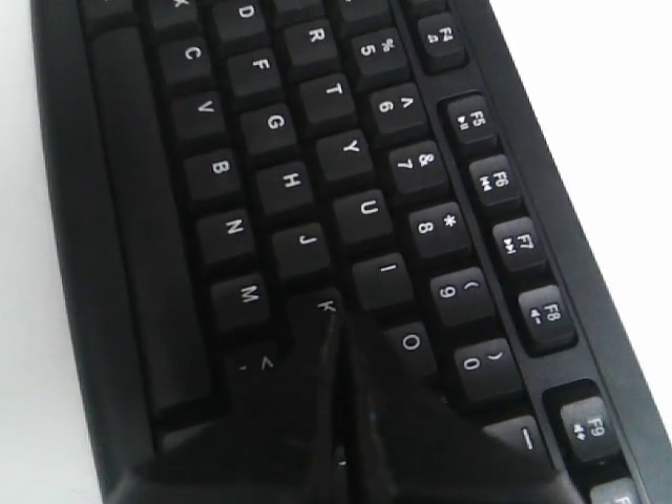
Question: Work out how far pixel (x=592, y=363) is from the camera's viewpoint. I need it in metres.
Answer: Approximately 0.136m.

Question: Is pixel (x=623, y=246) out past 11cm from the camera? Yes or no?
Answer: Yes

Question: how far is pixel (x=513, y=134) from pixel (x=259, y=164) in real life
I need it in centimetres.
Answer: approx 7.5cm

